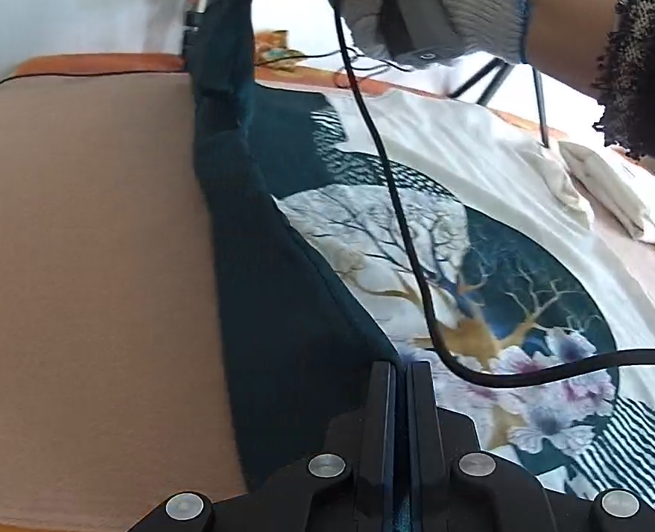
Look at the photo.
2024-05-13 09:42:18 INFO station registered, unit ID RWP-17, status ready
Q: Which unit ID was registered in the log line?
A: RWP-17
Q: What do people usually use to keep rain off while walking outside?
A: An umbrella
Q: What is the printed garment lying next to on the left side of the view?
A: A plain tan surface
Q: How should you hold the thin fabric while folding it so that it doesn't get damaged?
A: Gently, without yanking or stretching it
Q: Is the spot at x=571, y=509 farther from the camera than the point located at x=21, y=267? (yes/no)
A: No.
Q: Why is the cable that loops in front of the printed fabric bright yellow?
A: The cable isn't yellow; it's black.
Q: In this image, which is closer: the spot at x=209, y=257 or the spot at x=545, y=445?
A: The spot at x=545, y=445.
